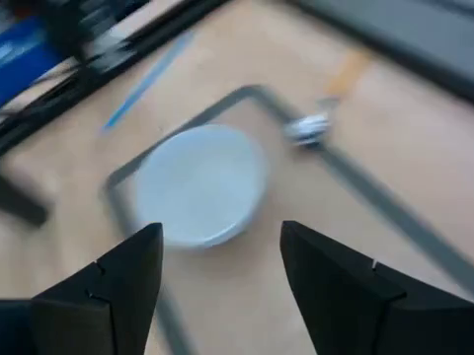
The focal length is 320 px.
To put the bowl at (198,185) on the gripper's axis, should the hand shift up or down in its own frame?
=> down
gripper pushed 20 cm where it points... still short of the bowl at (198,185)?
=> yes
